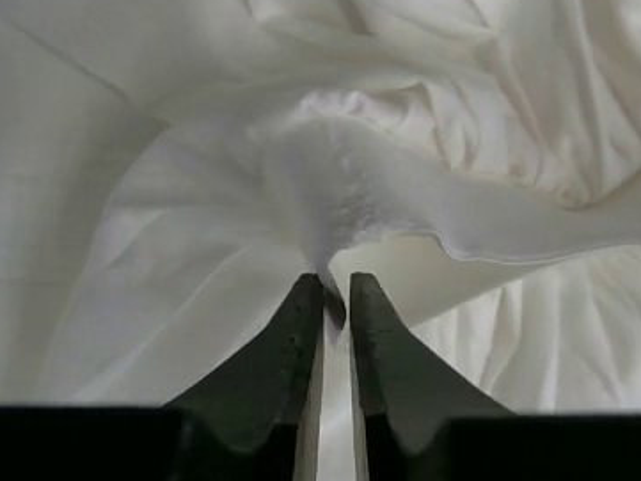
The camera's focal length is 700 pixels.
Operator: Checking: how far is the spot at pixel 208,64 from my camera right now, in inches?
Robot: It's roughly 7.6 inches from the lens.
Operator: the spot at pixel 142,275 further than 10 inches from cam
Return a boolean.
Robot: false
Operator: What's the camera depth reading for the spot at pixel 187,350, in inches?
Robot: Around 7.4 inches.
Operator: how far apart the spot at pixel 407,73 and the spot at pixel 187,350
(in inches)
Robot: It comes to 3.7 inches.
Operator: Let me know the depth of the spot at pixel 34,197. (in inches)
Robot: 7.9 inches, roughly.
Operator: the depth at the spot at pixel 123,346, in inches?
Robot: The depth is 7.5 inches.
